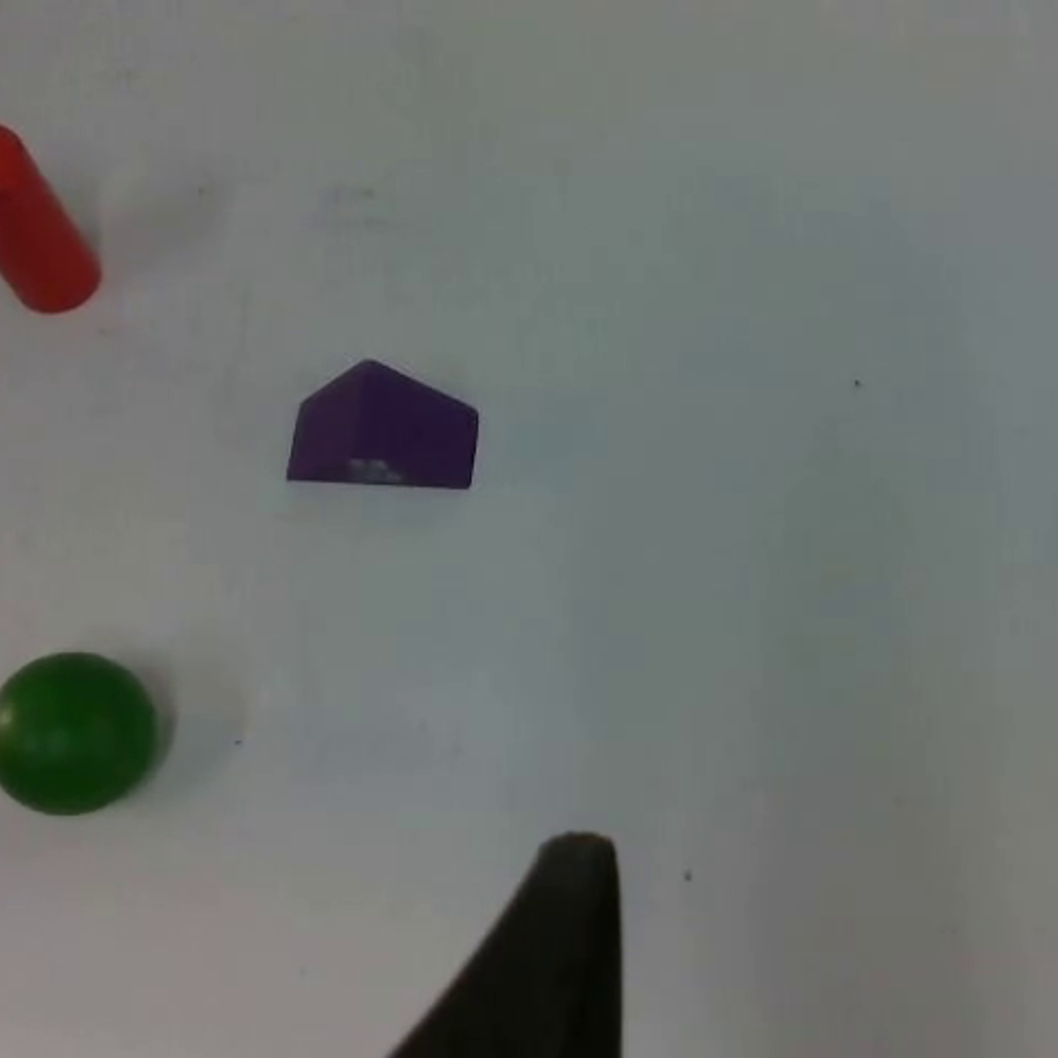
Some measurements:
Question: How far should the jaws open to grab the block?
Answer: about 36 mm

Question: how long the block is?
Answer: about 57 mm

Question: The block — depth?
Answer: about 406 mm

